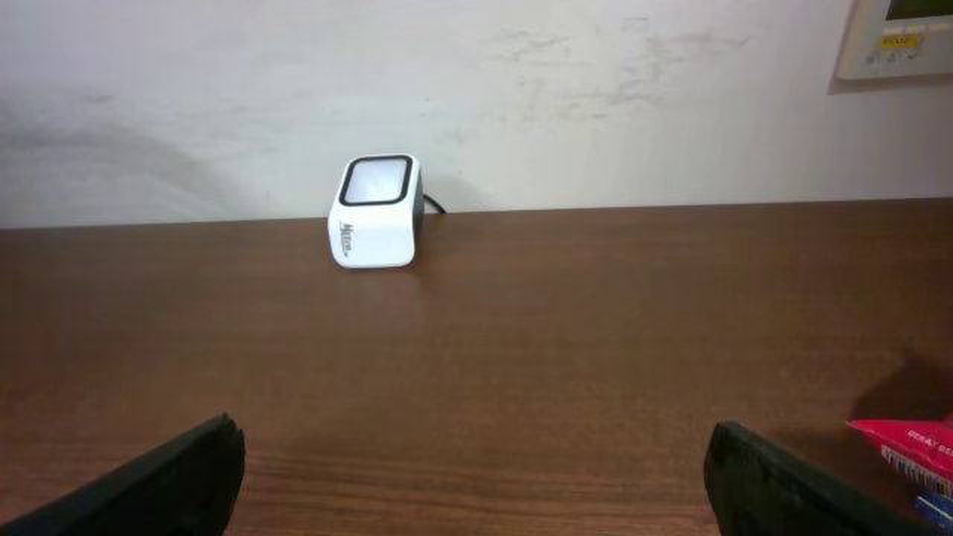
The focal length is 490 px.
[request] Robot, how far are your fingertips from the red snack packet? Roughly is fine.
[reply] 25 centimeters
